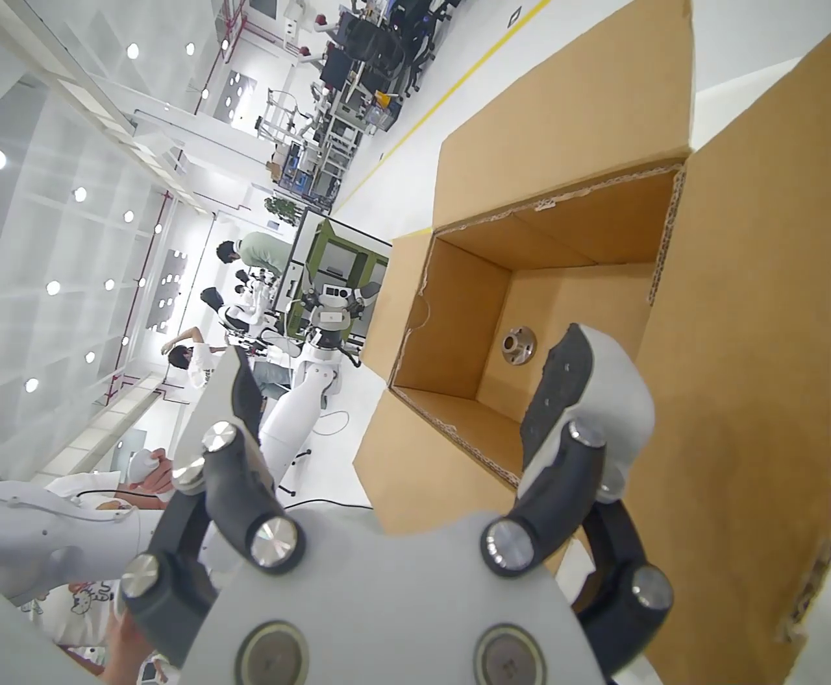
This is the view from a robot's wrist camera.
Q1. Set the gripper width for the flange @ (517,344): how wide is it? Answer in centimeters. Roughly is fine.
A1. The width of the flange @ (517,344) is 5 cm.

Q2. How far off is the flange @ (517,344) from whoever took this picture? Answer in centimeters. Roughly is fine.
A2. The z-distance from the camera to the flange @ (517,344) is 42 cm.

